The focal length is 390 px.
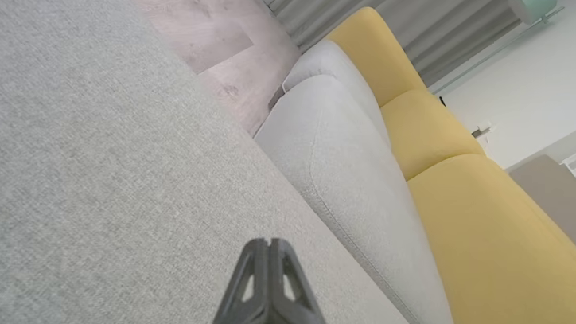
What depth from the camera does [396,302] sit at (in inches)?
26.35

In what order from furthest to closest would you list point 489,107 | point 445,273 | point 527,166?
point 489,107
point 527,166
point 445,273

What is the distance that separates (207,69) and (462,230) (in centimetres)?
105.5

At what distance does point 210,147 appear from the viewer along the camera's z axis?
0.987 feet

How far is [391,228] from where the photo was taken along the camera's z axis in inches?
30.46

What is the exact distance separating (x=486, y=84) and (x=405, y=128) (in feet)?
3.45

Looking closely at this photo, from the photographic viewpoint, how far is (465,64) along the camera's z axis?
3.50 m

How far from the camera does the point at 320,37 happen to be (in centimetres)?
358.2

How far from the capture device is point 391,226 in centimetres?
77.9

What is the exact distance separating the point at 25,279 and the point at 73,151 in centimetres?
7.3

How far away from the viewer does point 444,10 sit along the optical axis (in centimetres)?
343.3

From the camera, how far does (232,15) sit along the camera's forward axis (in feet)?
7.58

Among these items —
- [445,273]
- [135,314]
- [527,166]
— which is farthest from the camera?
[527,166]

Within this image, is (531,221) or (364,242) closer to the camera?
(364,242)

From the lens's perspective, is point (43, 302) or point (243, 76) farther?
point (243, 76)

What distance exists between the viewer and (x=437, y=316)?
0.74 metres

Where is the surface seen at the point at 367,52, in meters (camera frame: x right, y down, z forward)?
(0.530, -0.727, 2.774)

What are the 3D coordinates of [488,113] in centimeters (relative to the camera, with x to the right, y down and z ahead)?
(121.1, -28.8, 248.5)

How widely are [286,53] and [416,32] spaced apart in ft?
4.12

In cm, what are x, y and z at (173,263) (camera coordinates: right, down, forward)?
(-5.9, 5.2, 19.0)

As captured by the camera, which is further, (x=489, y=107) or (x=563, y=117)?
(x=489, y=107)

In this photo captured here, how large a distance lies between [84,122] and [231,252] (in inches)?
4.33

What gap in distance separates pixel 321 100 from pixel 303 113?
143 mm
